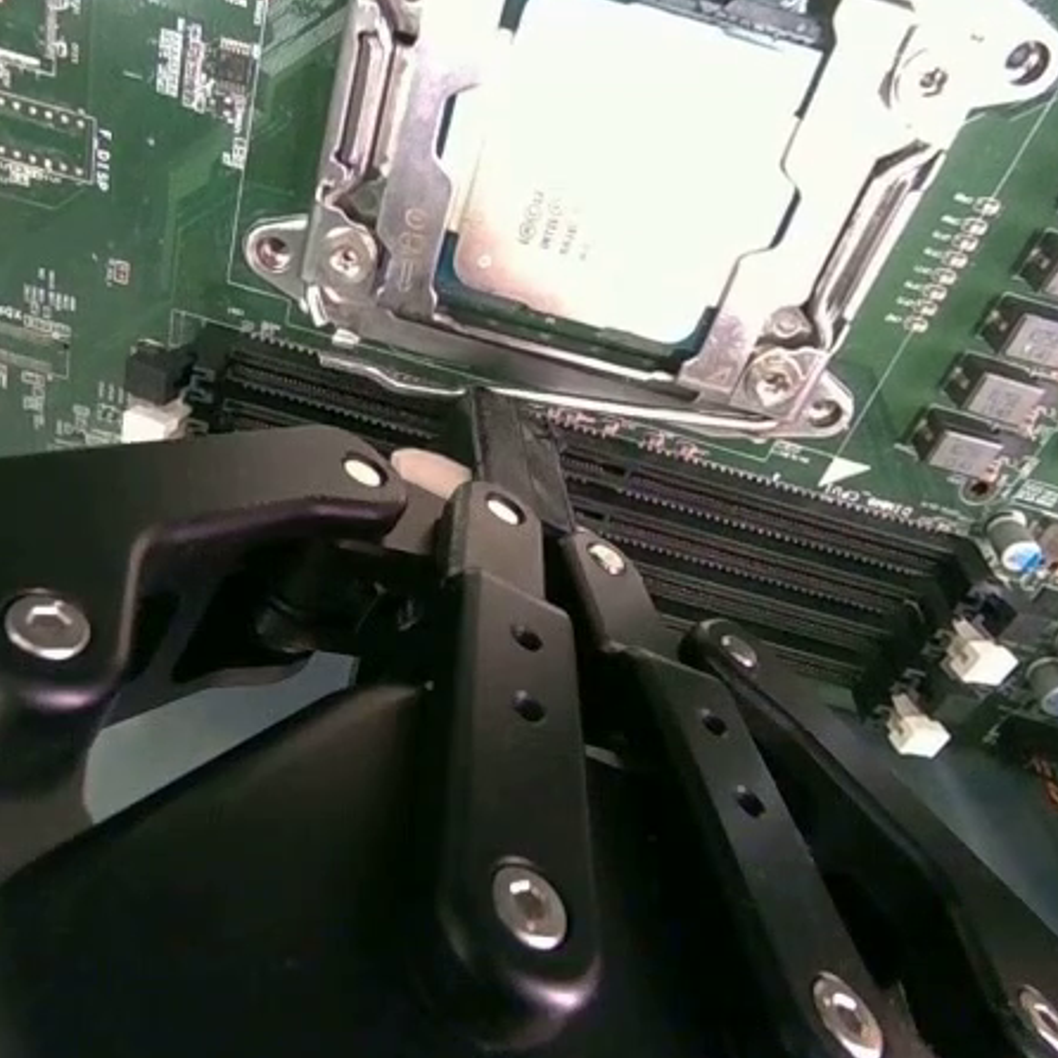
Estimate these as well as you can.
Farther one, the green motherboard located at 32,217 or the cpu located at 658,157? The green motherboard
Quick one: depth of the metal-framed socket located at 385,217? Approx. 14.1 cm
Let me know whether the cpu located at 658,157 exceeds 10 cm in width. True or false? False
